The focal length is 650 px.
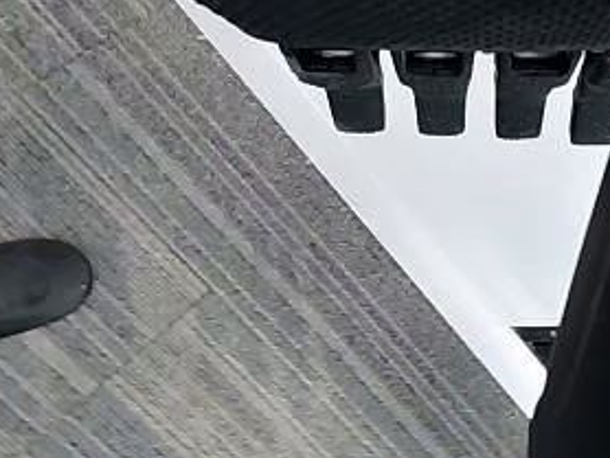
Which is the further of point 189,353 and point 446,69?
point 189,353

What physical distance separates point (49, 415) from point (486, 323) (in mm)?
370

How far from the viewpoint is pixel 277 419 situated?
0.63 m

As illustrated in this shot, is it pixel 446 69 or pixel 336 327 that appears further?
pixel 336 327

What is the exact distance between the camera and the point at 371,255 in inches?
26.02

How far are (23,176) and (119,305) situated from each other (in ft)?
0.41

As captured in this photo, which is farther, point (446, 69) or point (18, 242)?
point (18, 242)

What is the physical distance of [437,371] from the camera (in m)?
0.67

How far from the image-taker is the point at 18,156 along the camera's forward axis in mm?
596

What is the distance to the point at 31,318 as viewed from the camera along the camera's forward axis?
56.6 cm

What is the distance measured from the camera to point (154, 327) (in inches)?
24.02

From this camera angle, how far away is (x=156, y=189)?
618mm

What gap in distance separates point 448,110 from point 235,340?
494mm

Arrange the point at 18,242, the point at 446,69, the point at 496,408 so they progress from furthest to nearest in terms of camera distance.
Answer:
1. the point at 496,408
2. the point at 18,242
3. the point at 446,69

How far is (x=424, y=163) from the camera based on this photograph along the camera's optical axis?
492 mm

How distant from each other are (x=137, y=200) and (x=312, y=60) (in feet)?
1.67

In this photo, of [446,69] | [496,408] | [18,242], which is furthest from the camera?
[496,408]

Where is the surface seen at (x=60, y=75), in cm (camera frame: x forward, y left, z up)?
(60.8, 18.9, 12.4)

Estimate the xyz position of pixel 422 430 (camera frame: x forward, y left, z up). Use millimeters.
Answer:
(658, -119, -206)

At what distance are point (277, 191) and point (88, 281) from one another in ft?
0.56

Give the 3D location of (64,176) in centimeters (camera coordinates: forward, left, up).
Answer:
(60.4, 18.5, 4.2)

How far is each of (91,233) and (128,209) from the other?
3.4 cm

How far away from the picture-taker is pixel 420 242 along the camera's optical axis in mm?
596
